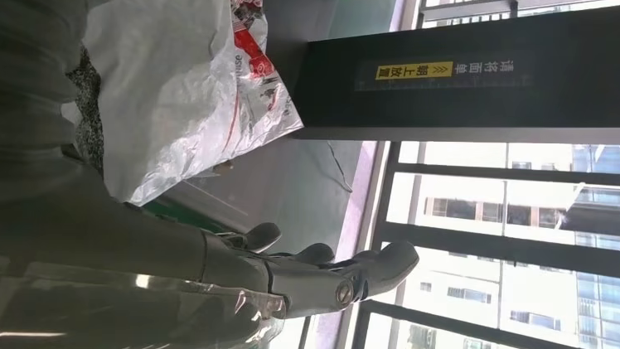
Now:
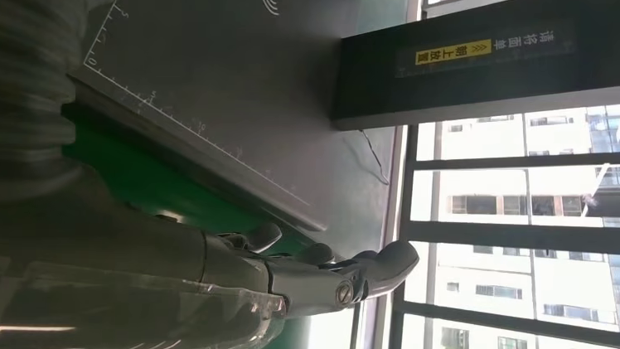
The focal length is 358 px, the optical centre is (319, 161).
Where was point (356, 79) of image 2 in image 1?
[317, 88]
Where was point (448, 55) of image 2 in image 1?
[409, 73]
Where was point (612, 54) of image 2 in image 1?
[565, 92]
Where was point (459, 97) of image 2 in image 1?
[414, 119]
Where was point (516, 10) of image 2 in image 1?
[481, 35]
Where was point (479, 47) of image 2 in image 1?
[440, 69]
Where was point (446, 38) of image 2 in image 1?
[409, 55]
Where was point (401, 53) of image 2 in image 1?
[363, 65]
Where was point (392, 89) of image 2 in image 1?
[350, 102]
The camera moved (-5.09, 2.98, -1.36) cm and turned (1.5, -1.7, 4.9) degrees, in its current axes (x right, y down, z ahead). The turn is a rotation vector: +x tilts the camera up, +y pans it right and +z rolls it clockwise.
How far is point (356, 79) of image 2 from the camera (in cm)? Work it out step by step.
Match in image 1: (317, 88)
Lens distortion: small
Without the rotation = (317, 88) rotated by (-1.5, 1.7, -4.9) degrees = (322, 98)
Shift in x = 322 - 356 = -34 px
Pixels from centre = 322 - 319 = 3 px
Depth = (focal length · move right - pixels from centre · move ahead) / shift = (358 · (-5.09) - 3 · (-1.36)) / (-34) = (-1822.22 - (-4.08)) / (-34) = -1818.14 / (-34) = 53.5 cm
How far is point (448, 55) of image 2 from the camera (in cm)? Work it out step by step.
Match in image 1: (409, 73)
Lens distortion: small
Without the rotation = (409, 73) rotated by (-1.5, 1.7, -4.9) degrees = (412, 74)
Shift in x = 412 - 448 = -36 px
Pixels from centre = 412 - 319 = 93 px
Depth = (focal length · move right - pixels from centre · move ahead) / shift = (358 · (-5.09) - 93 · (-1.36)) / (-36) = (-1822.22 - (-126.48)) / (-36) = -1695.74 / (-36) = 47.1 cm
